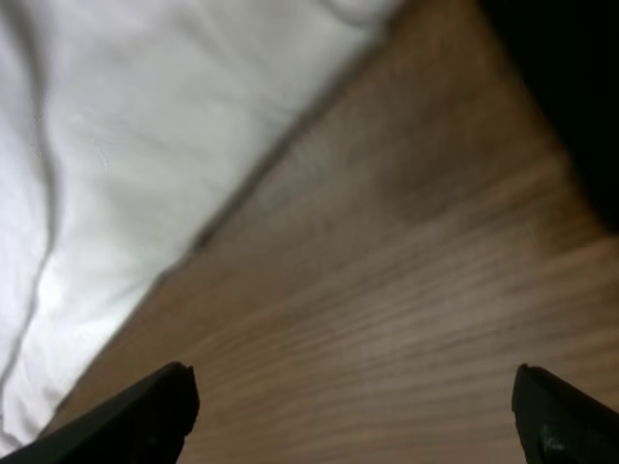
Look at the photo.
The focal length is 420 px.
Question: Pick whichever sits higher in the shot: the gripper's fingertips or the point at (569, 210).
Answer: The point at (569, 210).

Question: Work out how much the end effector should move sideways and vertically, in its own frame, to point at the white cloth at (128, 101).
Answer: Left 7.2 cm, up 5.4 cm.

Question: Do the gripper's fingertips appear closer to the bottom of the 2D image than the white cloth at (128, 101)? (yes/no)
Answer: Yes.

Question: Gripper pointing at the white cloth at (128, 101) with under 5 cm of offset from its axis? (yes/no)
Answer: No.

